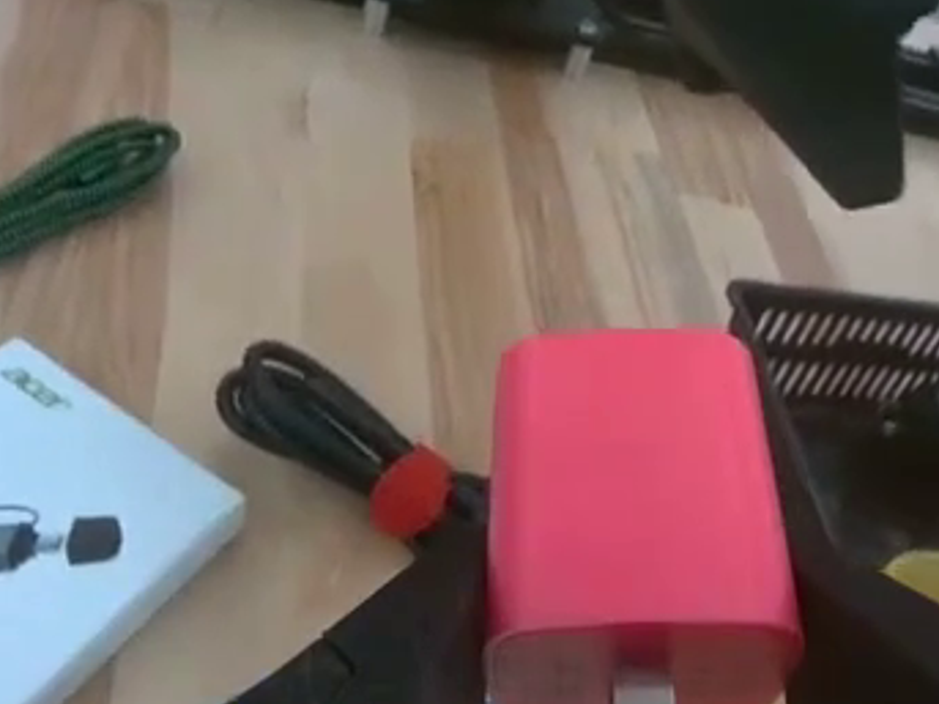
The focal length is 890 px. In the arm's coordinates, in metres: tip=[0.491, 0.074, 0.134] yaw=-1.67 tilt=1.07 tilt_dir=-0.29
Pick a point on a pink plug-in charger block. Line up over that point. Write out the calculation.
Pink plug-in charger block: at (644, 543)
Going straight down, the gripper lands at: (633, 560)
Error right in the image ≈ -0.007 m
Error up in the image ≈ -0.009 m
Image right, in the arm's axes = (cos(yaw), sin(yaw)) = (cos(-1.67), sin(-1.67)) = (-0.099, -0.995)
Image up, in the arm's axes = (-sin(yaw), cos(yaw)) = (0.995, -0.099)
Move = error right * image right + error up * image up = -0.007 * (-0.099, -0.995) + (-0.009) * (0.995, -0.099) = (-0.008, 0.008) m
Goal = tip + move = (0.491, 0.074) + (-0.008, 0.008) = (0.483, 0.082) m
Length of the move = sqrt((-0.008)^2 + 0.008^2) = 0.011 m
Lined up before the move (within 0.02 m)? 0.011 < 0.02, so yes
